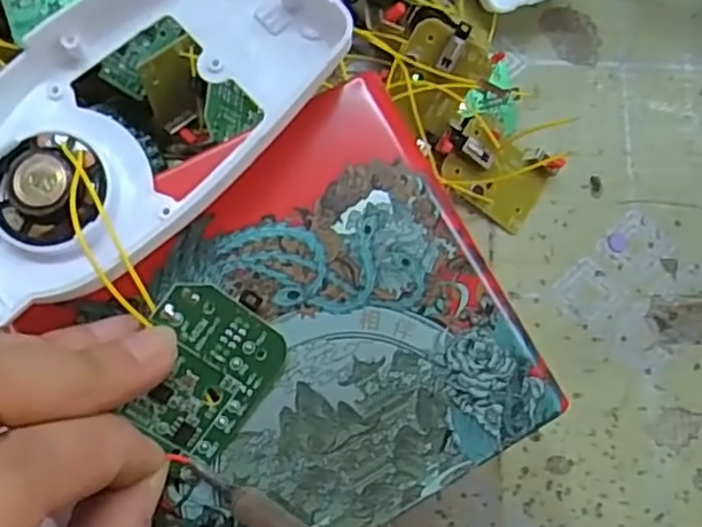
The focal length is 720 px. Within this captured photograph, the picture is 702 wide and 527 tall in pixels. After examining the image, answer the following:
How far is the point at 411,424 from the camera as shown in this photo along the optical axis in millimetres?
184

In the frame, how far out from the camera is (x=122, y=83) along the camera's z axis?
25.3 cm

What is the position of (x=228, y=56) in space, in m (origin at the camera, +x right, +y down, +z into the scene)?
(-0.032, -0.054, 0.190)

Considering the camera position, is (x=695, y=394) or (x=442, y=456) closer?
(x=442, y=456)

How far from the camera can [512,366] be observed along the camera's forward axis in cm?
18.8

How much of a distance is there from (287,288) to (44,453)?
0.073m

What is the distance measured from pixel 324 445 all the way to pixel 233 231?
59mm

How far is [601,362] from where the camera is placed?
0.290 meters

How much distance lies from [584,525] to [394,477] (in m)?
0.134

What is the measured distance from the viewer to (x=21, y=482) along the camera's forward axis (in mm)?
127

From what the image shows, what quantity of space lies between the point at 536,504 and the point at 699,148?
0.166 meters

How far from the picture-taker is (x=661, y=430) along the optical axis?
286mm

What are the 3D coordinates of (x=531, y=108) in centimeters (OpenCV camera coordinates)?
(7.6, -6.5, 30.2)

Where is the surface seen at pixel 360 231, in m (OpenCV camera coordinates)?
(0.003, -0.008, 0.191)

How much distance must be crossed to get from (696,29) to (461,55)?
12.4 cm

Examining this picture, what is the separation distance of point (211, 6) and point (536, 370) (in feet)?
0.425

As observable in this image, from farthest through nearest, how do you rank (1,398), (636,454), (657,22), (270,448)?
(657,22)
(636,454)
(270,448)
(1,398)

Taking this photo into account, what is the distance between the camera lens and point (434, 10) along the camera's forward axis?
0.276 m

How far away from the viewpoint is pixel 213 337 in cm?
17.3

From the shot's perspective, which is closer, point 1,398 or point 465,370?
point 1,398

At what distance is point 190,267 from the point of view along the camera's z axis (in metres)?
0.185

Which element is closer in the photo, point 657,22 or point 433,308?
point 433,308

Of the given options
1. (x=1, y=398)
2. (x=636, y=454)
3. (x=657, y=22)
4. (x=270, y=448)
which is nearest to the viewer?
(x=1, y=398)
